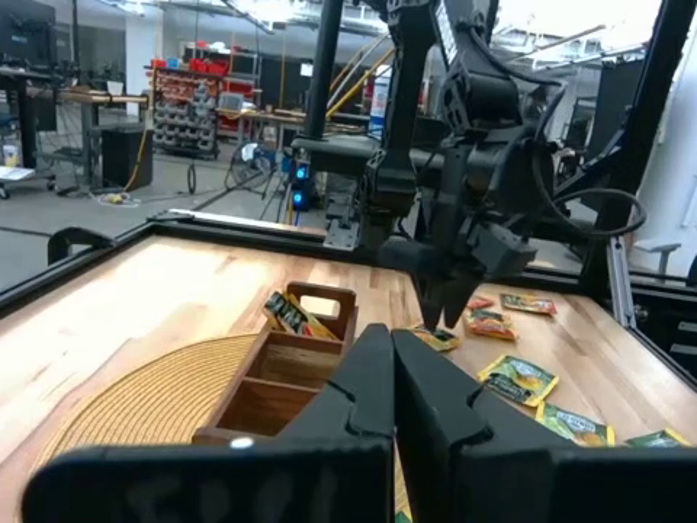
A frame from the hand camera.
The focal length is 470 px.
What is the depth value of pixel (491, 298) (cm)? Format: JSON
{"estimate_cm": 85.5}
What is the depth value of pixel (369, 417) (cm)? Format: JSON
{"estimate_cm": 6.5}
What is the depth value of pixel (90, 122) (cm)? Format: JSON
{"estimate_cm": 303.5}
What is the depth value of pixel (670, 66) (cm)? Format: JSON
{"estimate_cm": 63.0}
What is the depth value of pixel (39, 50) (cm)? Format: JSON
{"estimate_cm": 250.5}
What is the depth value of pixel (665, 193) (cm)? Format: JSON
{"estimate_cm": 351.8}
